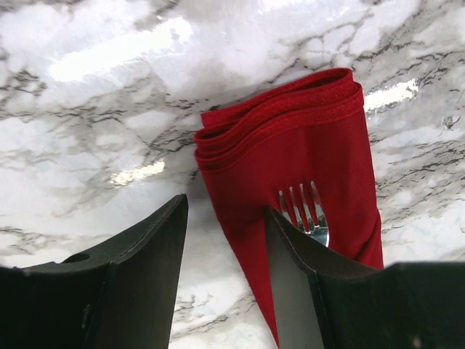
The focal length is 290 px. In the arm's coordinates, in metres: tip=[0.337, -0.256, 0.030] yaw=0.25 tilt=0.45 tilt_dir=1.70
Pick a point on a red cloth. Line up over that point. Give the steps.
Red cloth: pixel (299, 132)
Spot straight below the gripper: (222, 212)
Offset right in the picture ≈ 0.038 m
Offset up in the picture ≈ 0.043 m
Picture right, in the arm's axes = (cos(yaw), sin(yaw)) = (cos(0.25), sin(0.25)) = (0.969, 0.247)
Picture up, in the arm's axes = (-sin(yaw), cos(yaw)) = (-0.247, 0.969)
Move = offset right * picture right + offset up * picture up = 0.038 * (0.969, 0.247) + 0.043 * (-0.247, 0.969) = (0.026, 0.051) m
Goal = tip + move = (0.337, -0.256) + (0.026, 0.051) = (0.363, -0.205) m
Distance to move = sqrt(0.026^2 + 0.051^2) = 0.057 m
Lined up before the move (within 0.02 m)? 0.057 >= 0.02, so no
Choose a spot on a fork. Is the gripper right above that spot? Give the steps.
Fork: pixel (317, 229)
Spot straight below the gripper: (222, 212)
Offset right in the picture ≈ 0.053 m
Offset up in the picture ≈ -0.012 m
Picture right, in the arm's axes = (cos(yaw), sin(yaw)) = (cos(0.25), sin(0.25)) = (0.969, 0.247)
Picture up, in the arm's axes = (-sin(yaw), cos(yaw)) = (-0.247, 0.969)
Move = offset right * picture right + offset up * picture up = 0.053 * (0.969, 0.247) + (-0.012) * (-0.247, 0.969) = (0.054, 0.001) m
Goal = tip + move = (0.337, -0.256) + (0.054, 0.001) = (0.391, -0.255) m
Distance to move = sqrt(0.054^2 + 0.001^2) = 0.054 m
Lined up (within 0.02 m)? 0.054 >= 0.02, so no
